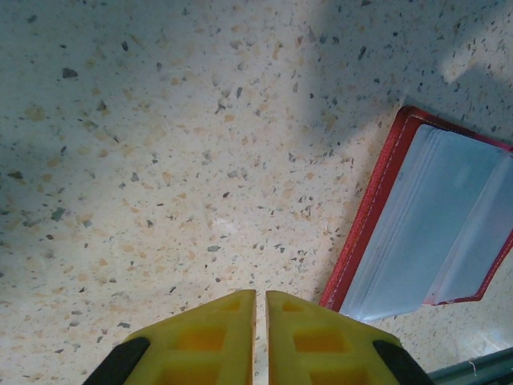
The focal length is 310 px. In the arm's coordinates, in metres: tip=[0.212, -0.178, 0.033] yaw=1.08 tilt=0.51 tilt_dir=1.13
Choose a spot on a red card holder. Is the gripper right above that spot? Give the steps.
Red card holder: pixel (410, 118)
Going straight down, the gripper lands at: (227, 261)
Gap right in the image ≈ 0.072 m
Gap up in the image ≈ 0.045 m
Image right, in the arm's axes = (cos(yaw), sin(yaw)) = (cos(1.08), sin(1.08)) = (0.471, 0.882)
Image up, in the arm's axes = (-sin(yaw), cos(yaw)) = (-0.882, 0.471)
Move = gap right × image right + gap up × image up = 0.072 × (0.471, 0.882) + 0.045 × (-0.882, 0.471) = (-0.006, 0.085) m
Target = tip + move = (0.212, -0.178) + (-0.006, 0.085) = (0.206, -0.093) m
Distance to move = √((-0.006)² + 0.085²) = 0.085 m
Lined up (within 0.02 m)? 0.085 ≥ 0.02, so no
